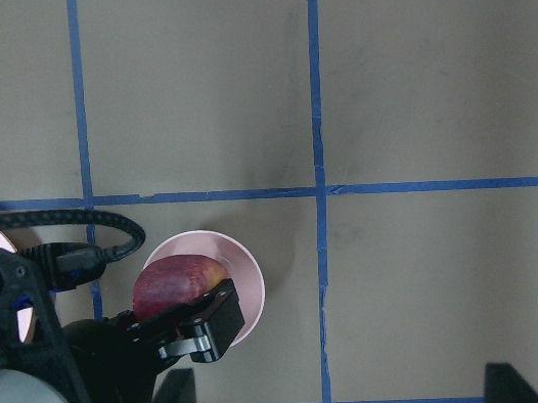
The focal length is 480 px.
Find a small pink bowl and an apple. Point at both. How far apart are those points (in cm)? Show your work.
Small pink bowl: pixel (216, 245), depth ≈ 46.6 cm
Apple: pixel (173, 280), depth ≈ 36.3 cm
Offset in the image plane ≈ 2.3 cm
Depth offset = 46.6 − 36.3 = 10.3 cm
Distance = √(offset in the image plane² + depth offset²) = √(2.3² + 10.3²) = 10.6 cm
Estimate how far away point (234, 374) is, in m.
0.516
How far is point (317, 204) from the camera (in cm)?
49.8
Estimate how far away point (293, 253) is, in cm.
50.3
